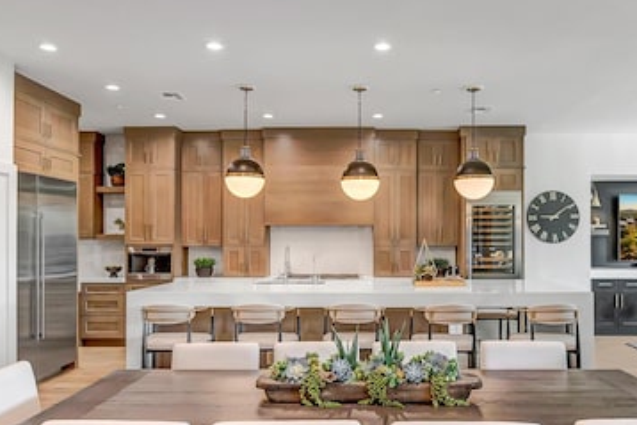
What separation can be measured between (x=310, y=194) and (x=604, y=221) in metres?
4.50

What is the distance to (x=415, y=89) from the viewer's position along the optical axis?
5966 mm

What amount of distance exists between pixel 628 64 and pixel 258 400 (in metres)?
4.28

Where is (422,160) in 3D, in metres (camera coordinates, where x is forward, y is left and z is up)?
(8.02, -1.35, 0.66)

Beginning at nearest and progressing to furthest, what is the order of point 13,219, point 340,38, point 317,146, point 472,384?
point 472,384 < point 340,38 < point 13,219 < point 317,146

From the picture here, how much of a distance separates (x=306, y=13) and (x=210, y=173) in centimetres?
443

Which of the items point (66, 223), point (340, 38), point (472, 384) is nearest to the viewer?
point (472, 384)

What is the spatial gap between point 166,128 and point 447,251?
12.9 feet

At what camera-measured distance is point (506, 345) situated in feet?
10.4

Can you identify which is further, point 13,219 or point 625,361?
point 625,361

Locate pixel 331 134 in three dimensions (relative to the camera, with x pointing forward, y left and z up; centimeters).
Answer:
(794, -18, 98)

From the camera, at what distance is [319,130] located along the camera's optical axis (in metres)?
7.95

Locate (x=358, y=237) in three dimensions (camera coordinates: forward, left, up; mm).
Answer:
(8312, -543, -337)

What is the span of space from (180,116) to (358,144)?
216cm

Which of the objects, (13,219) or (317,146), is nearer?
(13,219)

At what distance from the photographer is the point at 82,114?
24.0ft

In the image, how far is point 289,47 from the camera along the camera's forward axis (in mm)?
4721

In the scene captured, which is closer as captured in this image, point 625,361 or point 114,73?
point 114,73

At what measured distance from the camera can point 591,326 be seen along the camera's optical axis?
485cm

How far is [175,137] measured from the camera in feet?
26.4

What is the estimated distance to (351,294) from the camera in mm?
5048

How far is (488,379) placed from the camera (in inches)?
111

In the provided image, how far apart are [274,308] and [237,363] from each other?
1.44m
